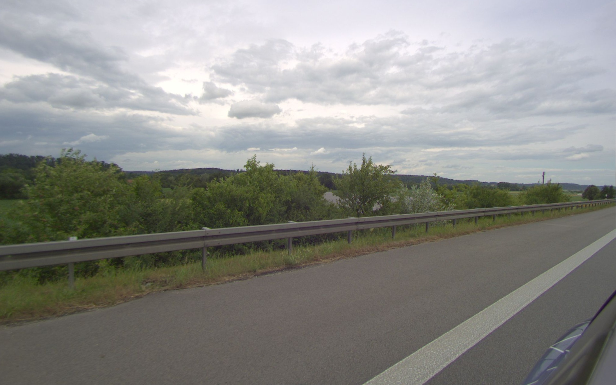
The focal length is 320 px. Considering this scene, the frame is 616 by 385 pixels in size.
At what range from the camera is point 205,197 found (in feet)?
35.3

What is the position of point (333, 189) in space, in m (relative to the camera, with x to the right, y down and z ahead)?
(1.44, 0.05, 15.64)

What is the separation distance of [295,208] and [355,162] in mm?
4516

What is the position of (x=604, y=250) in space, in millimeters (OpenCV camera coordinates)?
(7419, 1458, 7869)

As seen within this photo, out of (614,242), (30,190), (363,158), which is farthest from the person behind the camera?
(363,158)

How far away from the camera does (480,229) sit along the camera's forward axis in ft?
37.6

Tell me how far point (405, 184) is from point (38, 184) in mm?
16406

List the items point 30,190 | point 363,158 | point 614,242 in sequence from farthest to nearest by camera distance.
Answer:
1. point 363,158
2. point 614,242
3. point 30,190

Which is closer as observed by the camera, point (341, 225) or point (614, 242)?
point (341, 225)

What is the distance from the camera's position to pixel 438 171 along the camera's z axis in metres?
22.5

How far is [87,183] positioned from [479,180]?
22.8 meters

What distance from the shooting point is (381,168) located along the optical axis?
1562 cm

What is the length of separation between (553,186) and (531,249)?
31042mm

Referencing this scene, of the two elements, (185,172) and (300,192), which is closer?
(185,172)

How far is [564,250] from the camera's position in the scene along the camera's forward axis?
7780 mm

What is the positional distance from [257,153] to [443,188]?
16895 mm

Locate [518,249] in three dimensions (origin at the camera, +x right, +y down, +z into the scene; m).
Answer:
(5.34, 1.45, 7.93)

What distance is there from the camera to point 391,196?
14.8 metres

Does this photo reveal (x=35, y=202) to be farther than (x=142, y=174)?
No

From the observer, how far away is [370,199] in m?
15.4

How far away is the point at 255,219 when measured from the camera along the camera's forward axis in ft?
30.5

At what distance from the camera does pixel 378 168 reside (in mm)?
15267

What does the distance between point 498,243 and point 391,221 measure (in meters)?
2.92
